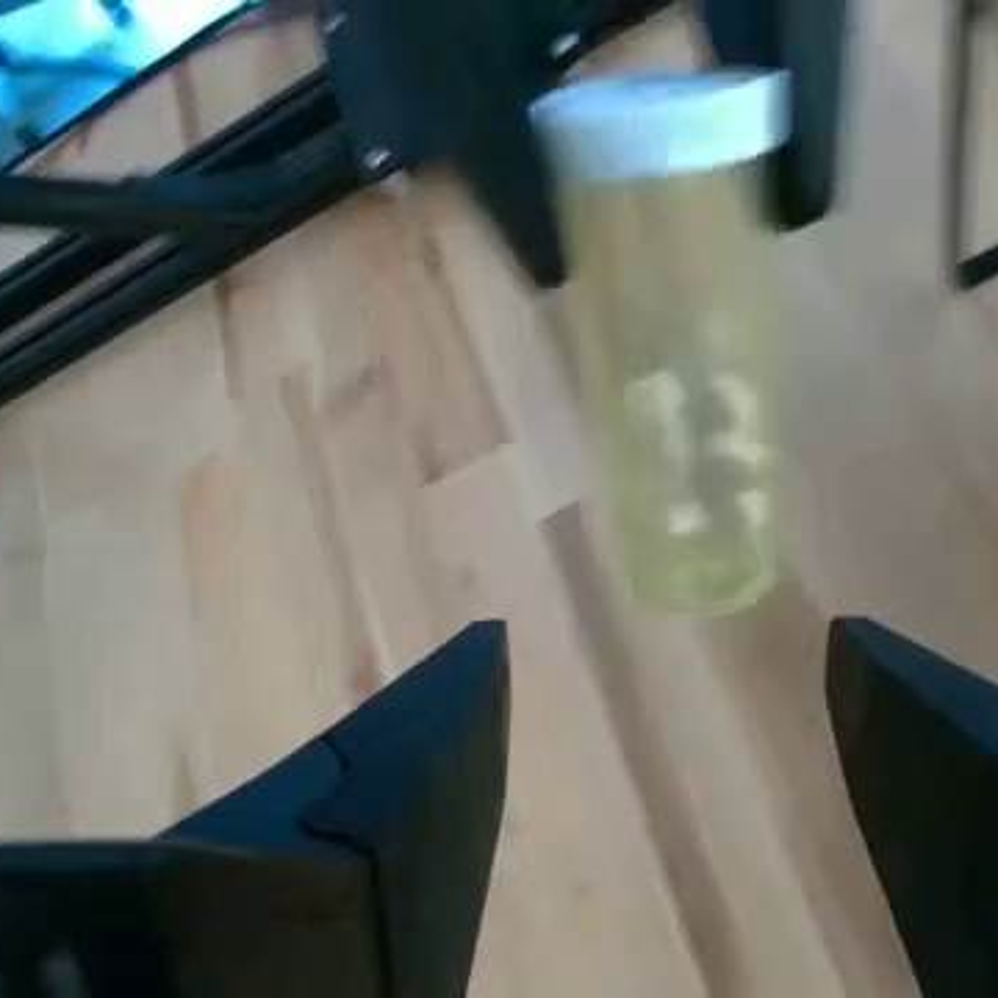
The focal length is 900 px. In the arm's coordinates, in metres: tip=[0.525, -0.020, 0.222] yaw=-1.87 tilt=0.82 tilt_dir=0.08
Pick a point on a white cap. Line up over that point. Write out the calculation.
White cap: at (694, 128)
Where the gripper would land: (874, 789)
Error right in the picture ≈ 0.015 m, after correcting for the viewing angle (in raw pixels, the point is left of the landing spot)
Error up in the picture ≈ 0.038 m
Picture right, in the arm's axes = (cos(yaw), sin(yaw)) = (cos(-1.87), sin(-1.87)) = (-0.295, -0.956)
Picture up, in the arm's axes = (-sin(yaw), cos(yaw)) = (0.956, -0.295)
Move = error right × picture right + error up × picture up = 0.015 × (-0.295, -0.956) + 0.038 × (0.956, -0.295) = (0.032, -0.026) m
Goal = tip + move = (0.525, -0.020) + (0.032, -0.026) = (0.557, -0.046) m
Distance to move = √(0.032² + (-0.026)²) = 0.041 m
Lined up already (within 0.02 m)? 0.041 ≥ 0.02, so no
